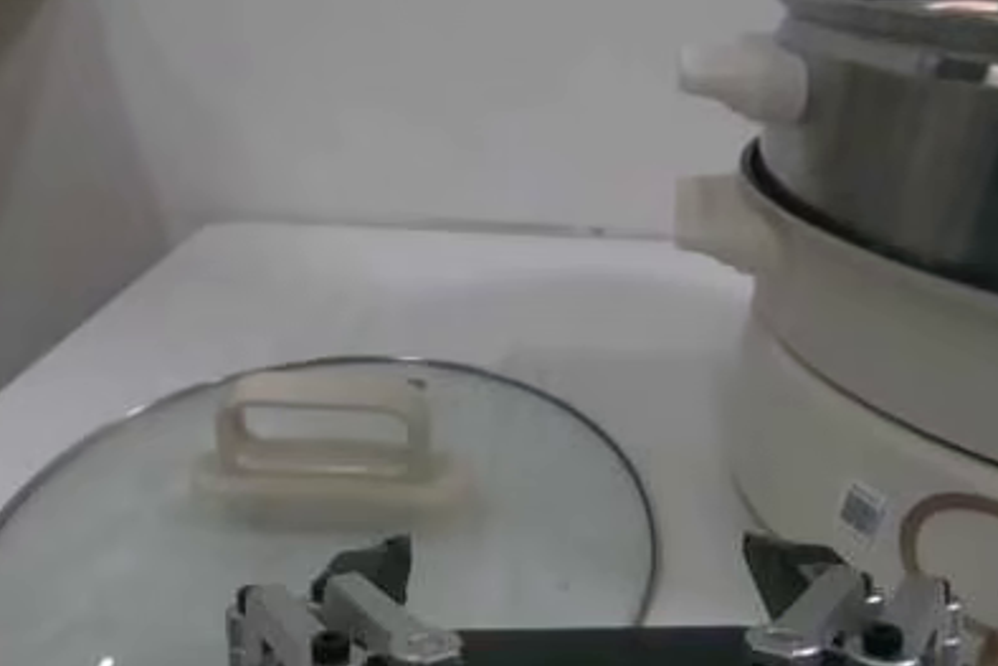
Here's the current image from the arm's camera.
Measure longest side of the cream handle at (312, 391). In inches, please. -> 3.4 in
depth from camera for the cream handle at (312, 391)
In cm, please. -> 34.0 cm
